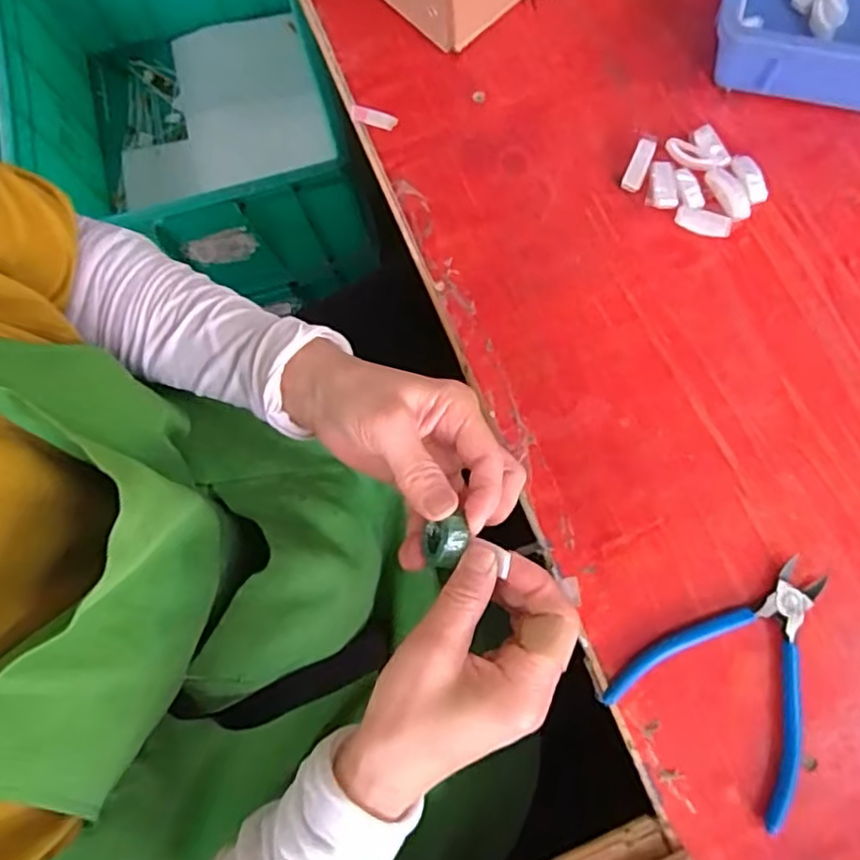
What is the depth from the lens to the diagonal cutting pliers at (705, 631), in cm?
39.6
